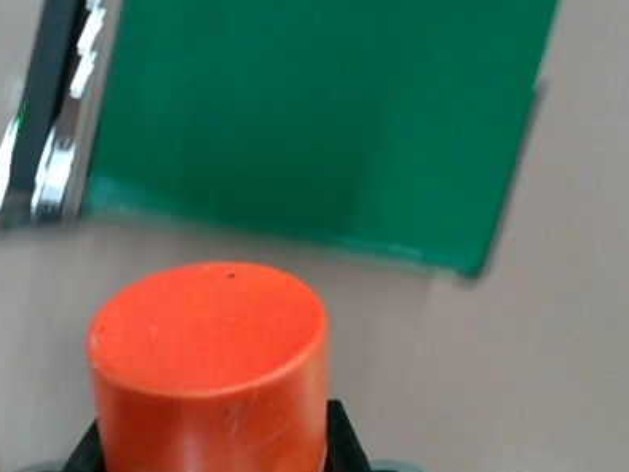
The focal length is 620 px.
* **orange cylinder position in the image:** <209, 420>
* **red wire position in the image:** no red wire in view
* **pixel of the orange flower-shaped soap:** not in frame
